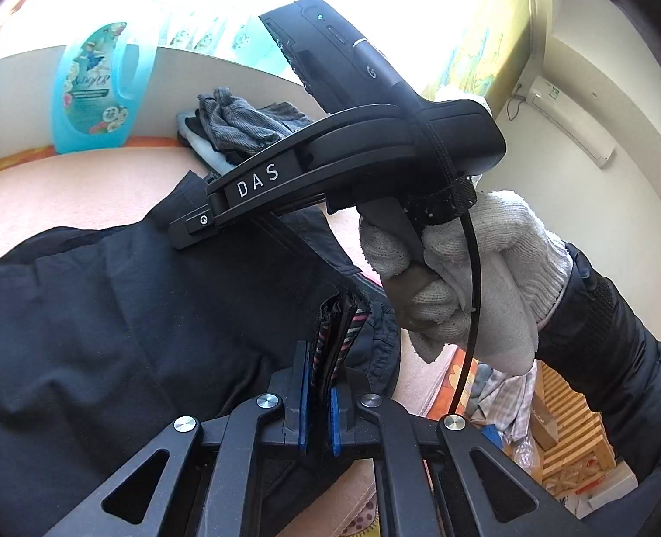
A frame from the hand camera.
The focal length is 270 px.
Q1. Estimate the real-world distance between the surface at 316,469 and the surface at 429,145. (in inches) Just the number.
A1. 6

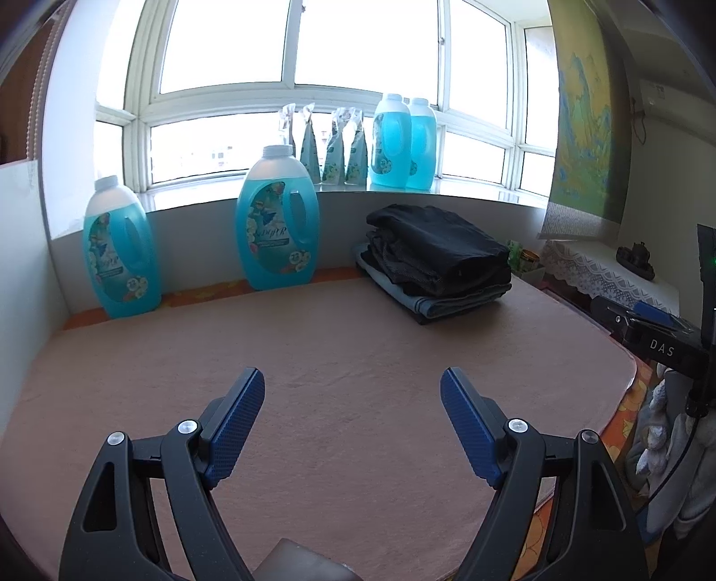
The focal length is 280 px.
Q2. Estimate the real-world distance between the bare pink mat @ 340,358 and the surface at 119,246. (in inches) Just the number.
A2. 18

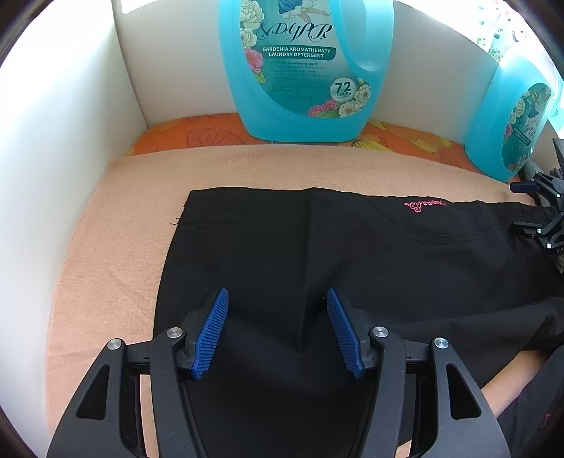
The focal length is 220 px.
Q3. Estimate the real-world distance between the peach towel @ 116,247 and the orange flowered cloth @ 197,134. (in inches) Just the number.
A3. 7

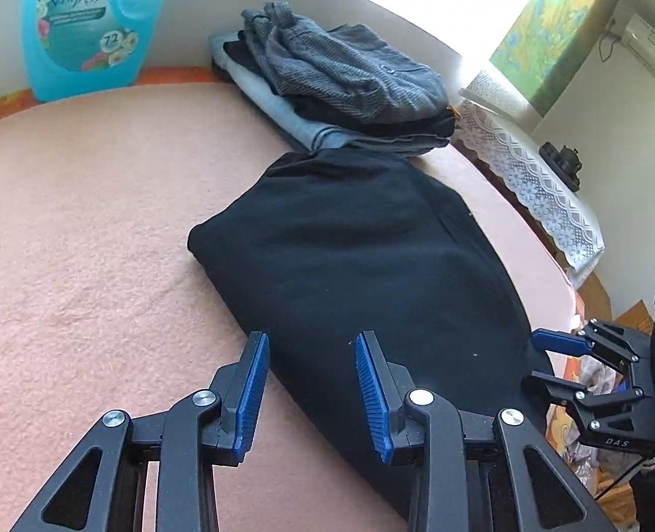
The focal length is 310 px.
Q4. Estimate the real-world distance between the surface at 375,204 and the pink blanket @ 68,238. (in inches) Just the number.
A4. 8

